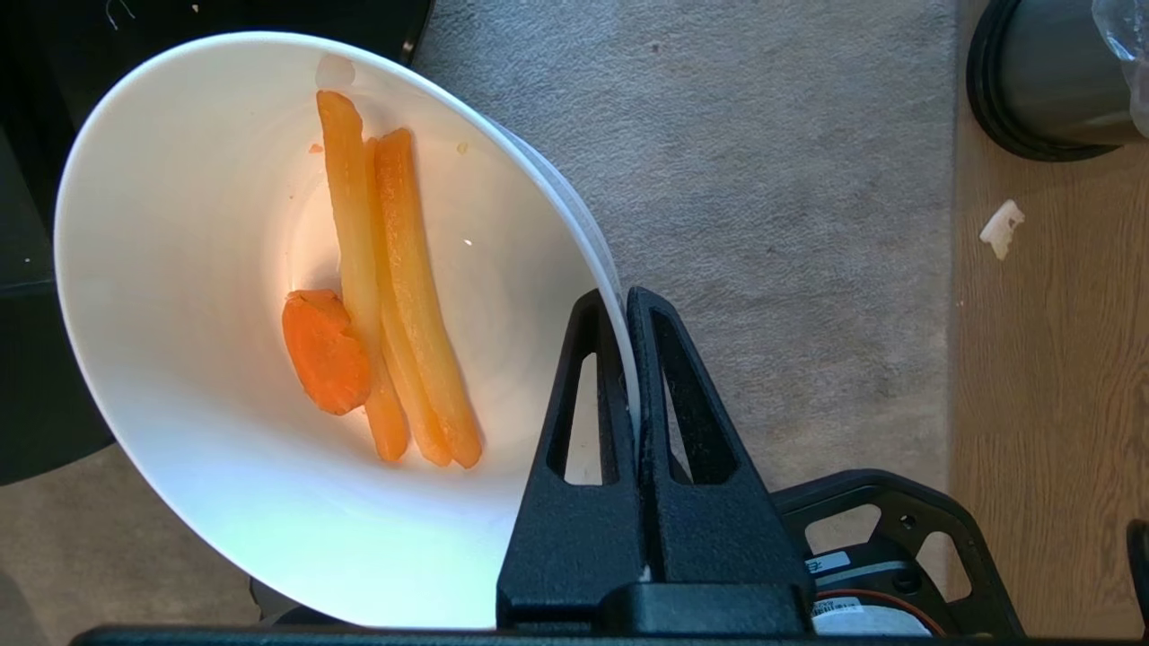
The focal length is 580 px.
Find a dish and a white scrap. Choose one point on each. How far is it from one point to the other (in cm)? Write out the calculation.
Dish: pixel (223, 268), depth ≈ 13.6 cm
White scrap: pixel (1002, 229), depth ≈ 69.5 cm
Offset in the image plane ≈ 61.0 cm
Depth offset = 69.5 − 13.6 = 55.9 cm
Total distance = √(offset in the image plane² + depth offset²) = √(61.0² + 55.9²) = 82.7 cm
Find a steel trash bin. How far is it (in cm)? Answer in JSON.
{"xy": [1049, 81], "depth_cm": 57.4}
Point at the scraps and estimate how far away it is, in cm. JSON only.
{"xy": [385, 297], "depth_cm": 13.2}
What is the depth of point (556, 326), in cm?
13.8
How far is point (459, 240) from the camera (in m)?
0.138
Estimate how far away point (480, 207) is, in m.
0.133
